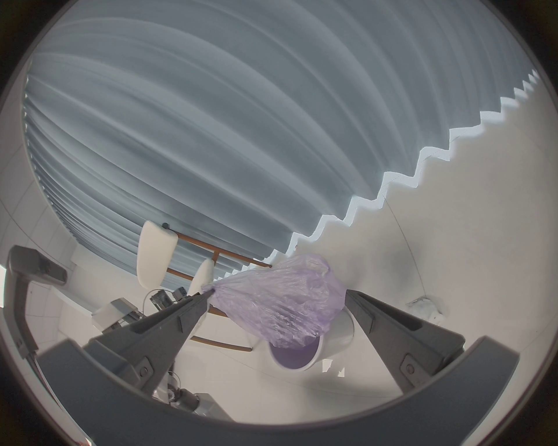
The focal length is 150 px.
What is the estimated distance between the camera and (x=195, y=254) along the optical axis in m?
1.06

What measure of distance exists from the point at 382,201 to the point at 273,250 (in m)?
0.71

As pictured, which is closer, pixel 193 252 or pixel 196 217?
pixel 196 217

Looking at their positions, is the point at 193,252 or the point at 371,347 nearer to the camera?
the point at 371,347

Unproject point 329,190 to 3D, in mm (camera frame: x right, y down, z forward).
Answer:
(206, -134, 584)

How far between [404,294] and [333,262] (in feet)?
1.07

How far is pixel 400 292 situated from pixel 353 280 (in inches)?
7.31

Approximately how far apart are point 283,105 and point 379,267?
610 millimetres

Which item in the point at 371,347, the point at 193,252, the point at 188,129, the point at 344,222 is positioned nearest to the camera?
the point at 371,347

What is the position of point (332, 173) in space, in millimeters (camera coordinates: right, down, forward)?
(215, -200, 555)

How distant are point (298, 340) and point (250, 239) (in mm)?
663

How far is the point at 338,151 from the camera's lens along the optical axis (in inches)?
16.30

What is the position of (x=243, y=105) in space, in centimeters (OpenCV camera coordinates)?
(-10.5, -35.2, 37.1)

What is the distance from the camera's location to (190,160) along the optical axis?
466 mm

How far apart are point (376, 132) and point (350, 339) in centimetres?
69.4

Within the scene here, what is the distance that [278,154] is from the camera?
1.517 feet

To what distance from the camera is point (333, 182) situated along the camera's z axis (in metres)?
0.58

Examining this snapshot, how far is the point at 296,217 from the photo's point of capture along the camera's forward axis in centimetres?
70.4

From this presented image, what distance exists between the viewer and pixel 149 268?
666mm

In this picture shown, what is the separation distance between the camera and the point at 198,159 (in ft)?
1.57

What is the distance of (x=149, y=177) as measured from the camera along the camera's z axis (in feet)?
1.70

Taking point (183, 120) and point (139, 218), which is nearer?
point (183, 120)

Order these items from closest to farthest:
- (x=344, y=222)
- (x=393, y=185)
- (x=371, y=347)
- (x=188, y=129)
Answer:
(x=371, y=347)
(x=188, y=129)
(x=393, y=185)
(x=344, y=222)
